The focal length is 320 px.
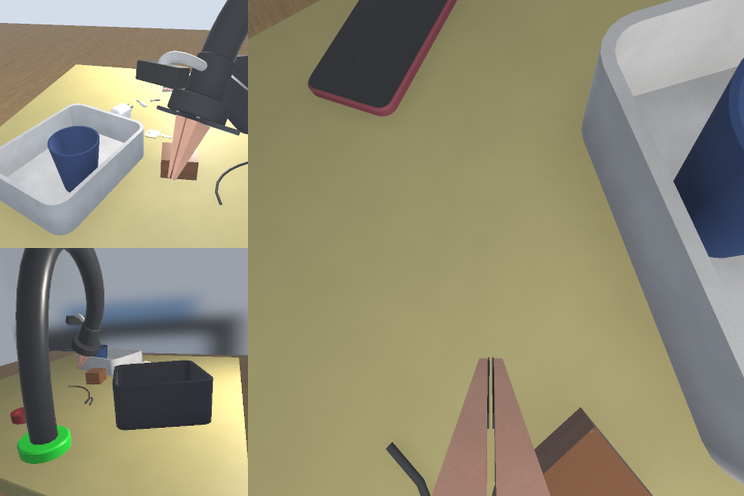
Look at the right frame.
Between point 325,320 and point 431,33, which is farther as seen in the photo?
point 431,33

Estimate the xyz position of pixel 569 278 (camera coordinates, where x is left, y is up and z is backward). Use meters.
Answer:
(-0.042, -0.017, -0.182)

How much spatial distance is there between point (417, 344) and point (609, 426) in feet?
0.356

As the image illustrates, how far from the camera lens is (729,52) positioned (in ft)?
0.621

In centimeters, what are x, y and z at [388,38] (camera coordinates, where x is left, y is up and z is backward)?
(7.8, 15.3, -23.4)

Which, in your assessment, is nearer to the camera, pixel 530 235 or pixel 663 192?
pixel 663 192

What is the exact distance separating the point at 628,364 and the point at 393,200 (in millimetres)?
168

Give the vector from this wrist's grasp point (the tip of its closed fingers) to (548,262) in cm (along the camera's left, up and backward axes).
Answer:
(-3.3, 4.0, -5.0)

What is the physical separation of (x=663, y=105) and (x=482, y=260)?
0.150 m

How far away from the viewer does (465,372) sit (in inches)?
6.87

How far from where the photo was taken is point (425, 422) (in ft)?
0.558

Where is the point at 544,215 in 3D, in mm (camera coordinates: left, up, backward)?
(-30, 20, -194)

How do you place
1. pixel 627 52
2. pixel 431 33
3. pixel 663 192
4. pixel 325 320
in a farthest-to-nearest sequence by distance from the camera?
pixel 431 33 > pixel 325 320 > pixel 627 52 > pixel 663 192

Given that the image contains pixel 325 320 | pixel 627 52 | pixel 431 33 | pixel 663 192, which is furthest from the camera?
pixel 431 33

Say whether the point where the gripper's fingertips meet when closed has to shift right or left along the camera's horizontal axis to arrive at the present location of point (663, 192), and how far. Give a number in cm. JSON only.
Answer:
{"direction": "right", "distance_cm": 7.0}

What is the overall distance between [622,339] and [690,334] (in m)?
0.039

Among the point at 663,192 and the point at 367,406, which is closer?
the point at 663,192

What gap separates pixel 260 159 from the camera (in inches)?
8.92

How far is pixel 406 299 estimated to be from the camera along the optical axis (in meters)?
0.189

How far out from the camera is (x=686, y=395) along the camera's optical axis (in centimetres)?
15.7

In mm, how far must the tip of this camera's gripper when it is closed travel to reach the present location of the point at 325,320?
113

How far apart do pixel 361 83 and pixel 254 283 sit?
151 millimetres

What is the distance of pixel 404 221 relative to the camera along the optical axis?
202mm

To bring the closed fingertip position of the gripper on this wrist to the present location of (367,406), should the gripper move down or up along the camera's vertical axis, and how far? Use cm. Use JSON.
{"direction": "down", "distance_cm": 3.7}

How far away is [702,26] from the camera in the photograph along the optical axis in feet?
0.544

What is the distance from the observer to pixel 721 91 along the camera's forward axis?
0.201m

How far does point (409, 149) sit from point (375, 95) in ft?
0.150
